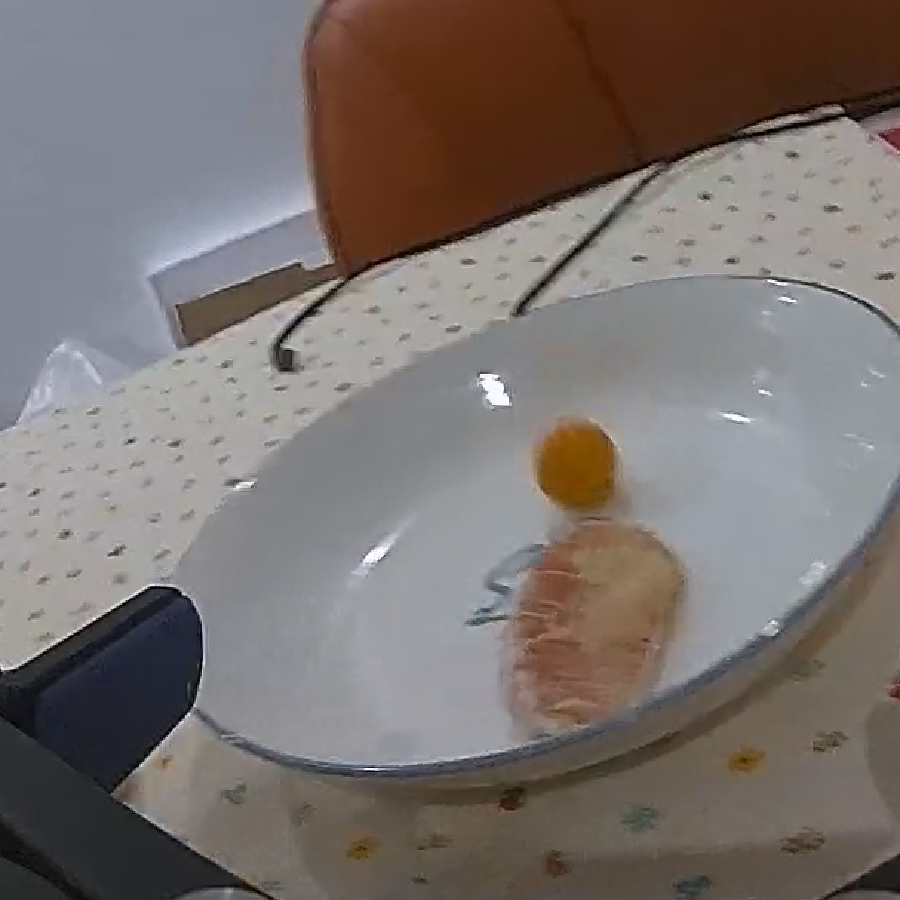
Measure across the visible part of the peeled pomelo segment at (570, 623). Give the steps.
Actual size: about 3.5 cm
Opposite edges: (516, 607), (662, 652)
Apparent size = sqrt((662 - 516)^2 + (652 - 607)^2) = 153 px
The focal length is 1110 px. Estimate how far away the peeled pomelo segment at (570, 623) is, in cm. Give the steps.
Depth = focal length * actual size / apparent size = 1110 * 3.5 / 153 = 25.4 cm
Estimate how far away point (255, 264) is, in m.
1.809
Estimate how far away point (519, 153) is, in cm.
73.6
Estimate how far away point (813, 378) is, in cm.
30.2
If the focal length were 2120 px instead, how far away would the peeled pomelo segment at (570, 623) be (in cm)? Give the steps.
Depth = focal length * actual size / apparent size = 2120 * 3.5 / 153 = 48.5 cm
